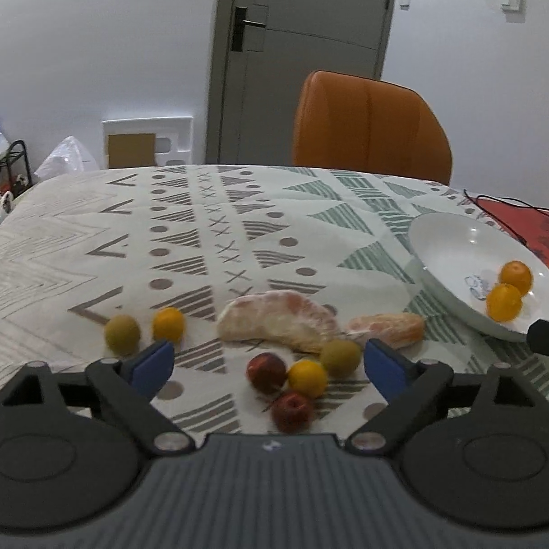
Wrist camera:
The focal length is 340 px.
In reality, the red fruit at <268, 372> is 2.5 centimeters wide.
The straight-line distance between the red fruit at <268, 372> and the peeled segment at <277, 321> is 5.0 centimeters.
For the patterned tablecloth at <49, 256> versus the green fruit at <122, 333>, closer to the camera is the green fruit.
